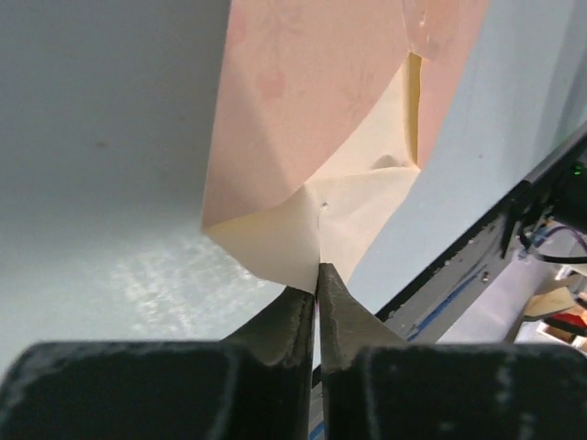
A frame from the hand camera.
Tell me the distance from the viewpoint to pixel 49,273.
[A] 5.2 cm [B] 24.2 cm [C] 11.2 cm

C

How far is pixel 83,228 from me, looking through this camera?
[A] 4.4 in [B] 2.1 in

A

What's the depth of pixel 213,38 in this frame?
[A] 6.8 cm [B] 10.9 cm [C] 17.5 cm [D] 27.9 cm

B

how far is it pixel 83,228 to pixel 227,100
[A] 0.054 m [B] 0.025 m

A

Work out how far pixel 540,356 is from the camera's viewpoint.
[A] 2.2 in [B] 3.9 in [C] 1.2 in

C

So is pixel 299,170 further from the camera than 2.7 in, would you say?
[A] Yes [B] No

A

